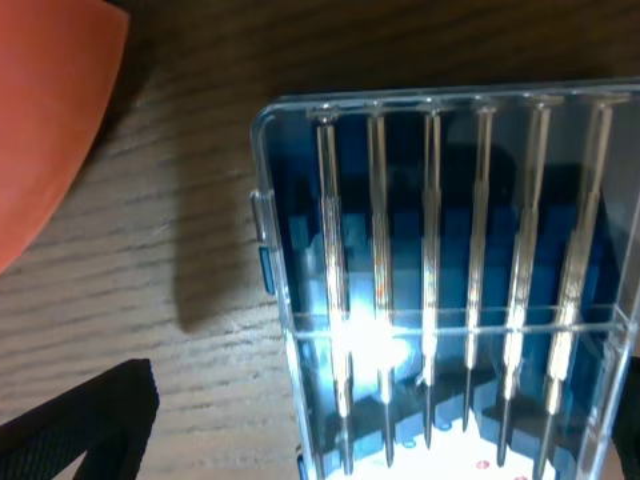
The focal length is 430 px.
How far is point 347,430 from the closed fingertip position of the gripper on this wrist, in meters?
0.021

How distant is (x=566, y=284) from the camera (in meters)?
0.087

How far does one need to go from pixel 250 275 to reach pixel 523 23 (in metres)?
0.076

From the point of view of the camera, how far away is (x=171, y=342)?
114 millimetres

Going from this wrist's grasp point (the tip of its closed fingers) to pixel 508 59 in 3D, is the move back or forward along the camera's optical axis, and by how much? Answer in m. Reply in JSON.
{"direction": "back", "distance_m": 0.018}

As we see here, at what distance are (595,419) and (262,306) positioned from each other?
0.270ft

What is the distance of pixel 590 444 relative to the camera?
10.1 cm

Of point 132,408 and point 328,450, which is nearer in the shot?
point 132,408

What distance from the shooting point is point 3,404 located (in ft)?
0.429

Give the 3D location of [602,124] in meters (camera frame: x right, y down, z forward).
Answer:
(0.052, -0.021, 0.074)

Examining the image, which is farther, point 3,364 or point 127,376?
point 3,364

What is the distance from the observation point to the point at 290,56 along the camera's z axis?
0.081 m

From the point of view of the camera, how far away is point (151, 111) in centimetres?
8.9

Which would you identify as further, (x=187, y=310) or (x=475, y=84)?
(x=187, y=310)

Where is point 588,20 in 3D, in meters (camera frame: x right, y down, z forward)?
(0.048, -0.039, 0.072)

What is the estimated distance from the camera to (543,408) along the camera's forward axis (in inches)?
3.93

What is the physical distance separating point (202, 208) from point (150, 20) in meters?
0.037

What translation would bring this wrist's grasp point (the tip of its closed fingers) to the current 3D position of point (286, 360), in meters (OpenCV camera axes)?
(-0.017, -0.003, 0.018)

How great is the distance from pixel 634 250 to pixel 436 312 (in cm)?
4.3

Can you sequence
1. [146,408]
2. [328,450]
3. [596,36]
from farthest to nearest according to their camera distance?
[328,450], [146,408], [596,36]

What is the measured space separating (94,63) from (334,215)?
0.161 ft

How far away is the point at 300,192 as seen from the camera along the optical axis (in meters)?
0.084

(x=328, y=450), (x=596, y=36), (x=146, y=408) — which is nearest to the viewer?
(x=596, y=36)

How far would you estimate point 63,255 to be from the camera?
0.107 meters

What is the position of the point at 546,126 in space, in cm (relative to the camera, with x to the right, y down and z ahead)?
(4.1, -2.1, 7.5)

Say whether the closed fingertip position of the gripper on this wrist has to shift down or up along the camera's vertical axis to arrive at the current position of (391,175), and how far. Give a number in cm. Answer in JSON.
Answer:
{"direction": "up", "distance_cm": 4.7}
